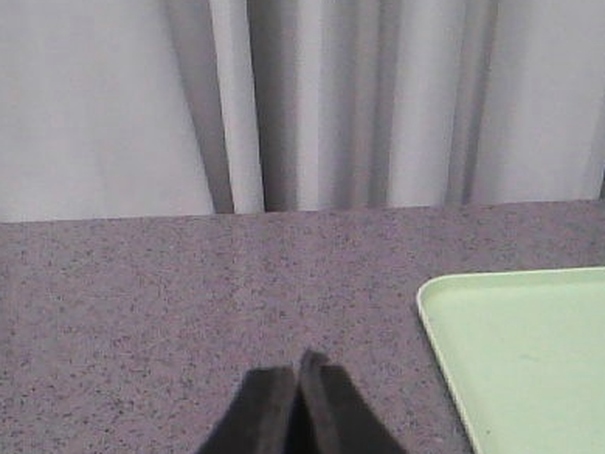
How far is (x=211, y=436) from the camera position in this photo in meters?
0.10

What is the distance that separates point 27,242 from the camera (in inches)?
24.67

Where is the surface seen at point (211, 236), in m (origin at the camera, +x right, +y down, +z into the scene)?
(-0.076, 0.008, 0.635)

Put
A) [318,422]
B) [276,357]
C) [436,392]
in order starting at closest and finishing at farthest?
[318,422], [436,392], [276,357]

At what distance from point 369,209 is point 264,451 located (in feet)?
1.95

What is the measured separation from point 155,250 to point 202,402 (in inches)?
7.49

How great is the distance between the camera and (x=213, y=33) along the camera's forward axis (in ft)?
1.96

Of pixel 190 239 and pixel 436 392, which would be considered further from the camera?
pixel 190 239

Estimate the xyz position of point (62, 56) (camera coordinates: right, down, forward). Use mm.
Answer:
(-187, -133, 598)

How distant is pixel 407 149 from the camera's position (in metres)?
0.66

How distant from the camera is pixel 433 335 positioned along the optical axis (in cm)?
49.0

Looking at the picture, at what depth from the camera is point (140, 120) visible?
0.63 meters

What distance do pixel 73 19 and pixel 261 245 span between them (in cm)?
22.7

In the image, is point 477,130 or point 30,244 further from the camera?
point 477,130

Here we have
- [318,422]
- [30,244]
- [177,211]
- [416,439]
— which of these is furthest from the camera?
[177,211]

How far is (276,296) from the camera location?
556 millimetres

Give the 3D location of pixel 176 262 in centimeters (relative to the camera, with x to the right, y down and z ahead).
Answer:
(-10.0, 2.8, 59.7)

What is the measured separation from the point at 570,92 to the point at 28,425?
1.612ft

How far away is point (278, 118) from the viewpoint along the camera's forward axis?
0.65m

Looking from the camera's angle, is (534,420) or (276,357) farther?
(276,357)

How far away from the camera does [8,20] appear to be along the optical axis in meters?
0.58

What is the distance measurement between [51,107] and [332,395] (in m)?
0.56

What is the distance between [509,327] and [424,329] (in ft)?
0.19
